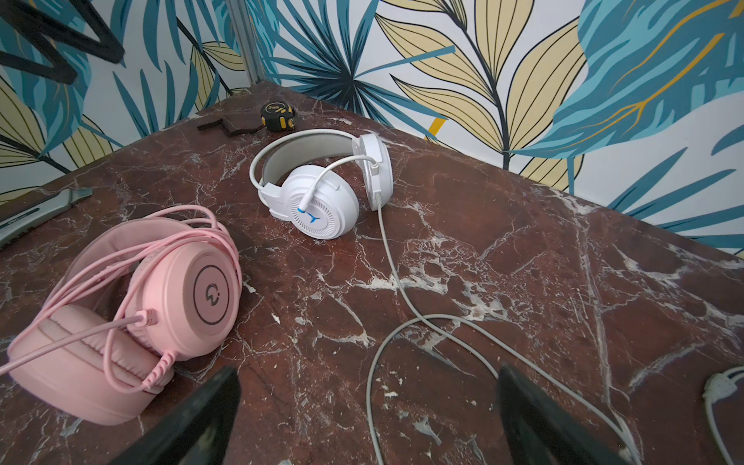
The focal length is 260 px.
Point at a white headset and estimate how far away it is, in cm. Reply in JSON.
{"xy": [314, 200], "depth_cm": 29.8}
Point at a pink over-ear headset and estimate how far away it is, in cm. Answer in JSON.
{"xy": [99, 375], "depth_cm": 18.1}
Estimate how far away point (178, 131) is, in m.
0.528
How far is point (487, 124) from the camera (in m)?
0.467
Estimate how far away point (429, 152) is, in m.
0.492
